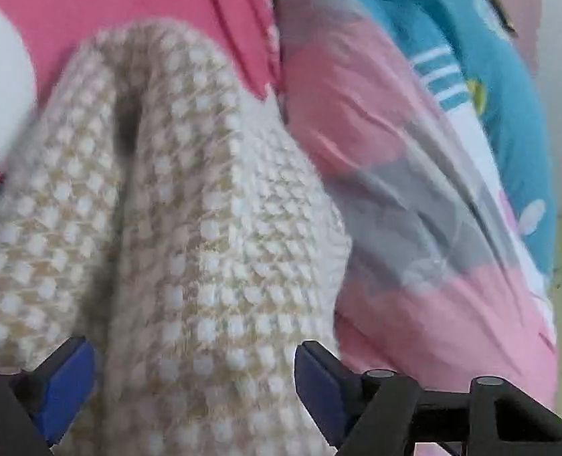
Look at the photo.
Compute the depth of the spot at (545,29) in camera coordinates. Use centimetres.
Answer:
About 130.5 centimetres.
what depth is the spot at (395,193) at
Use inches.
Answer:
Somewhere near 19.1 inches.
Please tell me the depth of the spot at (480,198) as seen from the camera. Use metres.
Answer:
Its depth is about 0.484 metres.
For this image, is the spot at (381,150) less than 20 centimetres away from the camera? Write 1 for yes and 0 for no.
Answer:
0
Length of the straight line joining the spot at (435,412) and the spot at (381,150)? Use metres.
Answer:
That's roughly 0.422 metres.
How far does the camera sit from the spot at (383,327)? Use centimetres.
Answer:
Its depth is about 50.6 centimetres.
